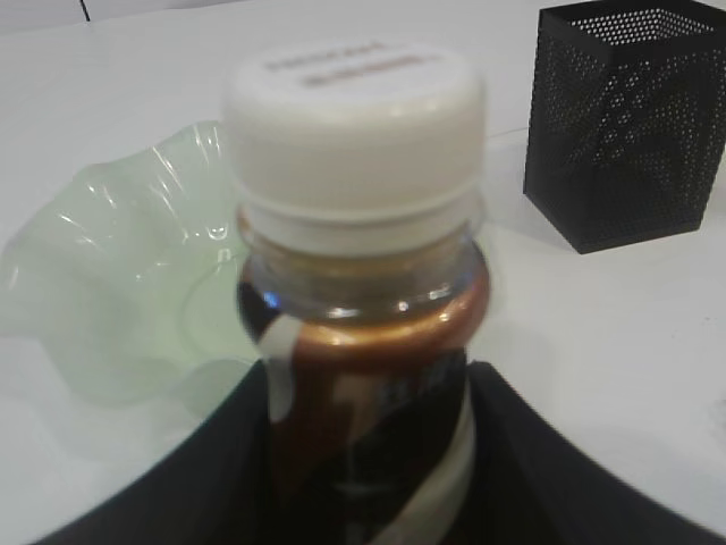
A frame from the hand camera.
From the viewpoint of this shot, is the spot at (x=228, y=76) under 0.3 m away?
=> no
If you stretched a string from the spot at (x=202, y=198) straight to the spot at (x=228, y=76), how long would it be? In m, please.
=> Best guess: 0.312 m.
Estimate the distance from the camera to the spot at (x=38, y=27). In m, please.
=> Maybe 0.822 m.
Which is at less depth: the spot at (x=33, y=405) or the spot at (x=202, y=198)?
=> Looks like the spot at (x=33, y=405).
